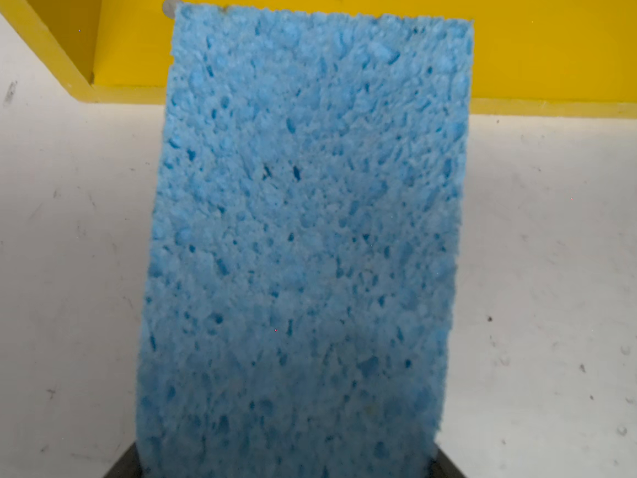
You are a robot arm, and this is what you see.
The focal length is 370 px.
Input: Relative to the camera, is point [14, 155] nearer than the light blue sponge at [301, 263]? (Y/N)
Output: N
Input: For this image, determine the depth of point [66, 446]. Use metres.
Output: 0.128
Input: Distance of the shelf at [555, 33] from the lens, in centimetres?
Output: 17.8
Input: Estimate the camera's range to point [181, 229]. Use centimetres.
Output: 8.6
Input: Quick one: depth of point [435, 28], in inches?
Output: 3.8
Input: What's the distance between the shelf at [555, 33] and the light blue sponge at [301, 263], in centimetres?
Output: 16.7
